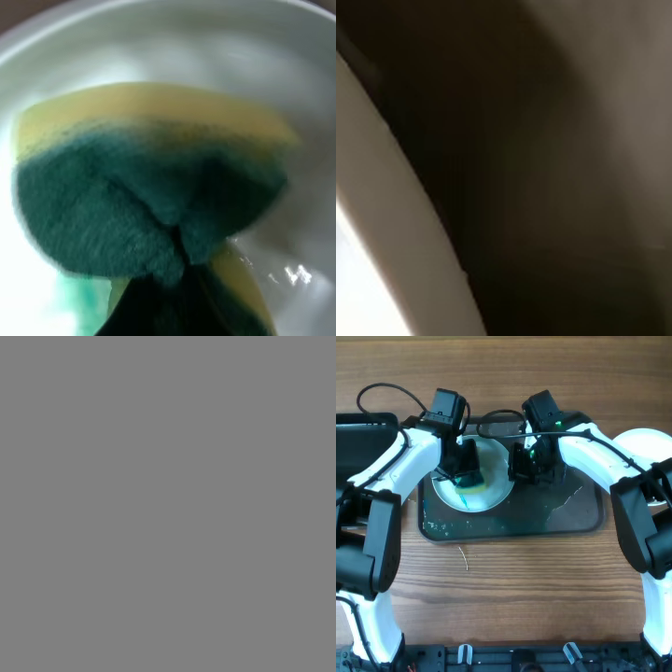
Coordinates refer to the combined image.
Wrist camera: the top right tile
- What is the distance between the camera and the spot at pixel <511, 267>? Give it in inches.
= 3.3
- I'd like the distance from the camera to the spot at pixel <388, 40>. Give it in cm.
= 8.0
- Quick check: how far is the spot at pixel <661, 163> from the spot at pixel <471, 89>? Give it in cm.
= 2.1
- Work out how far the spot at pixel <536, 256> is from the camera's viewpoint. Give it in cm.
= 8.1
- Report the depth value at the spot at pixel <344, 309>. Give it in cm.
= 9.4
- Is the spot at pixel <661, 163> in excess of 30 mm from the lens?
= yes
